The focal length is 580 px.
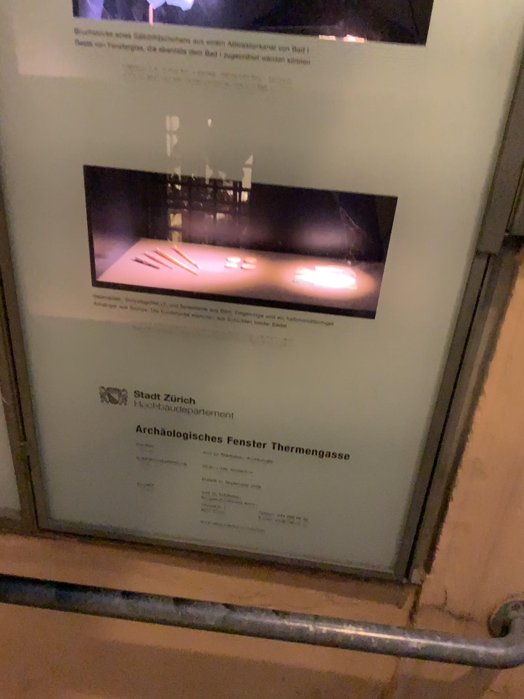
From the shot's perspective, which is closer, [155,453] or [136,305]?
[136,305]

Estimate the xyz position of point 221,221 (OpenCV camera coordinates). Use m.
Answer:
(-0.06, -0.19, 0.93)

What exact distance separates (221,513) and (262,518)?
65 millimetres

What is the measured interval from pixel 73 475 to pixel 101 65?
0.59 m

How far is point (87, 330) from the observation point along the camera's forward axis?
2.58 feet

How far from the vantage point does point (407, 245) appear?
26.7 inches

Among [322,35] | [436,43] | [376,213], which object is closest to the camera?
[436,43]

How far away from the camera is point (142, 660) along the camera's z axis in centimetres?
110

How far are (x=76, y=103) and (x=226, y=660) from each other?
973 millimetres

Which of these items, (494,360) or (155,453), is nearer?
(494,360)

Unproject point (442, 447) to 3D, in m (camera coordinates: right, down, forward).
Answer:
(0.25, 0.15, 0.81)

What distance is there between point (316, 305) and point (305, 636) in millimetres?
502

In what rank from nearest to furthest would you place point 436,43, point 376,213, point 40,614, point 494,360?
point 436,43, point 494,360, point 376,213, point 40,614

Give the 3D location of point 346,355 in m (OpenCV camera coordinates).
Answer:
(0.11, 0.02, 0.76)

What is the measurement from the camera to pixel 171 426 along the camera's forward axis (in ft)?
2.76

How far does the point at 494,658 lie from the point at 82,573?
2.20 feet

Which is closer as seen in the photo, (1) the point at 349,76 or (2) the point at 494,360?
(1) the point at 349,76

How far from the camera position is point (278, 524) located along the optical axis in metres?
0.91

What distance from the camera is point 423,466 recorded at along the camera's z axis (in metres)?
0.81

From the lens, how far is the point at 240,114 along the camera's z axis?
0.63 metres

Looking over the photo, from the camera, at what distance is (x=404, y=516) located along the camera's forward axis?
0.86 m

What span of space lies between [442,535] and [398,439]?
194mm

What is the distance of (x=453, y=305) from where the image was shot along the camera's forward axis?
70 centimetres
